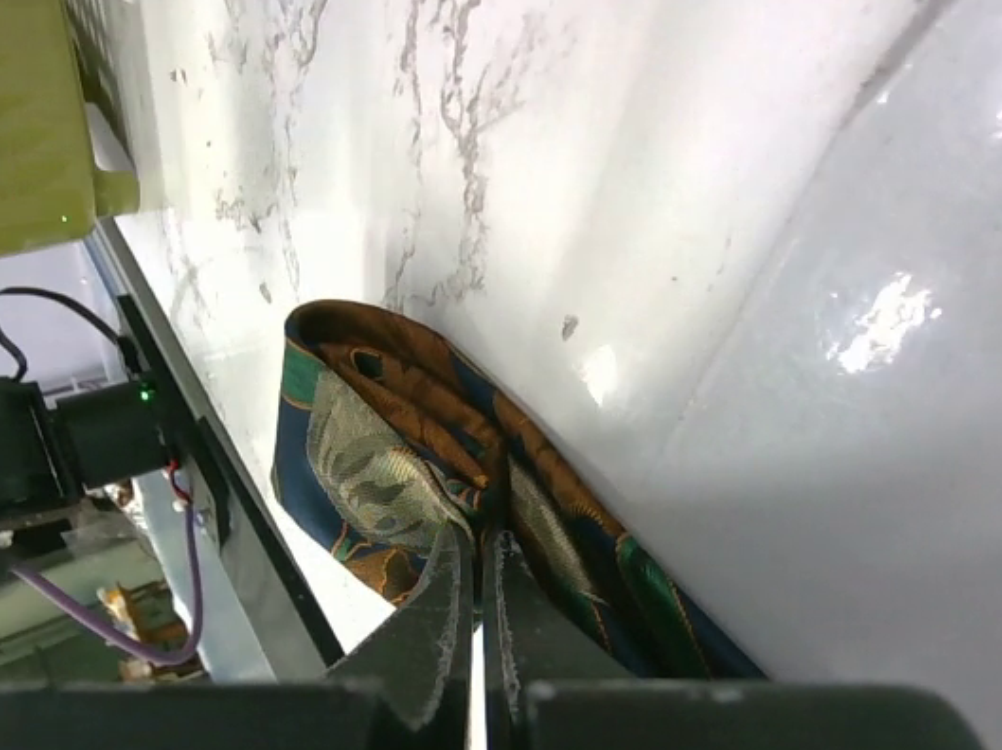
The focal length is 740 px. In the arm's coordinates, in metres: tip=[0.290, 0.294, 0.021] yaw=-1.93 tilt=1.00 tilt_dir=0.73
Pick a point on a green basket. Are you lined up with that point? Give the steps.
Green basket: pixel (44, 192)
Going straight down, the gripper lands at: (539, 524)
Error right in the picture ~ -0.336 m
Error up in the picture ~ 0.034 m
Picture right, in the arm's axes = (cos(yaw), sin(yaw)) = (cos(-1.93), sin(-1.93)) = (-0.352, -0.936)
Picture up, in the arm's axes = (-sin(yaw), cos(yaw)) = (0.936, -0.352)
Move = error right * picture right + error up * picture up = -0.336 * (-0.352, -0.936) + 0.034 * (0.936, -0.352) = (0.150, 0.303) m
Target = tip + move = (0.290, 0.294) + (0.150, 0.303) = (0.440, 0.597) m
Length of the move = sqrt(0.150**2 + 0.303**2) = 0.338 m
Lined up (within 0.02 m)? 0.338 >= 0.02, so no
